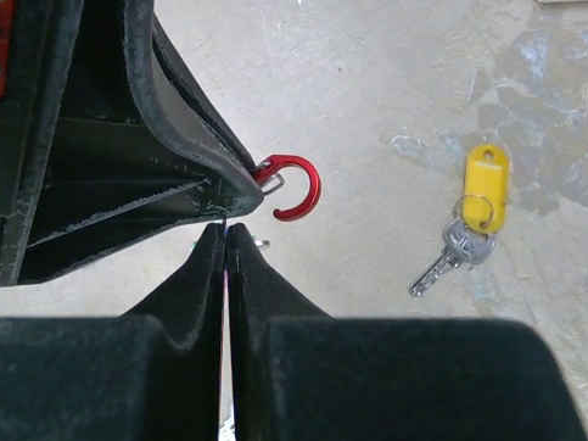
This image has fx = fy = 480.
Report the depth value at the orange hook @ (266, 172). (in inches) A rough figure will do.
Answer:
~6 in
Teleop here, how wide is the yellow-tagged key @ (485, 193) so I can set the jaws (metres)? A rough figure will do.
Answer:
~0.02 m
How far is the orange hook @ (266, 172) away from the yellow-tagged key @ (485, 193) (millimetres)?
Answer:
~156 mm
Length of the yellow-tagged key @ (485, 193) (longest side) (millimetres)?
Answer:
~49 mm
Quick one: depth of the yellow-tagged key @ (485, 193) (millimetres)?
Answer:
~253 mm
